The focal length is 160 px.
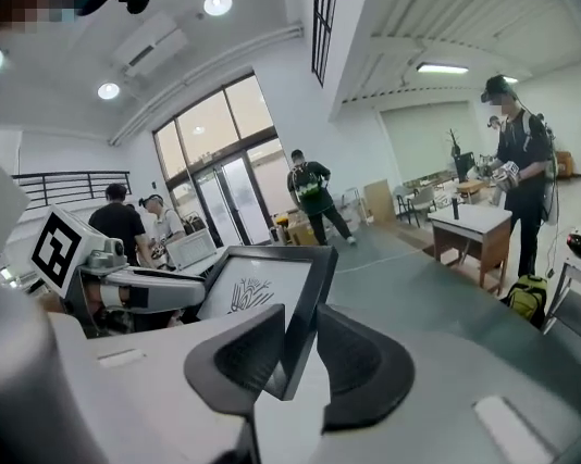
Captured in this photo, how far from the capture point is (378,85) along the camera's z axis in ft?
7.307

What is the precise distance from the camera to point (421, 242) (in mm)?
1778

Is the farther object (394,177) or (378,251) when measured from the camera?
(394,177)

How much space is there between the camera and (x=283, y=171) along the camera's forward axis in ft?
12.057

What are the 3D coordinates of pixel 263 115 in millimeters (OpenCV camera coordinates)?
(-660, -2741, 3328)

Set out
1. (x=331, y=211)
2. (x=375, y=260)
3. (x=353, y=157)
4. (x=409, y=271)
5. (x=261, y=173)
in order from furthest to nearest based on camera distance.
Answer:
1. (x=261, y=173)
2. (x=353, y=157)
3. (x=331, y=211)
4. (x=375, y=260)
5. (x=409, y=271)

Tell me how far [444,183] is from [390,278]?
12.498 ft

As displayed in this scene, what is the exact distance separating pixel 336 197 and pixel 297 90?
256.3cm

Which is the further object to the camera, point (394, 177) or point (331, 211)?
point (394, 177)

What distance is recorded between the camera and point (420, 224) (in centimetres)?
250.6

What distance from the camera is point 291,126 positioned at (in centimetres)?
314.9

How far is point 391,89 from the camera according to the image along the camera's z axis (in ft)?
8.044

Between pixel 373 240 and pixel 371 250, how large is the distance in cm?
32.3

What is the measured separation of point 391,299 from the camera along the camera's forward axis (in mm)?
1141

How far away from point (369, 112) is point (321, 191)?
2393 mm

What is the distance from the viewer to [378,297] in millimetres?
1230

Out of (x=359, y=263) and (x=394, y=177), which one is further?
(x=394, y=177)

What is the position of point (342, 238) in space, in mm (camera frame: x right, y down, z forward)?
(934, 125, 2879)

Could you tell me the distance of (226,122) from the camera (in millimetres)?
3438

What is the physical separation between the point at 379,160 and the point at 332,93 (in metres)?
1.774

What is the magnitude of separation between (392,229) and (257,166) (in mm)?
3210

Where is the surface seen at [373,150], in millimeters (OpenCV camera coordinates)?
(1823, -1784, 3087)

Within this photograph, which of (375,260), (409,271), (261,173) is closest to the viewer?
(409,271)
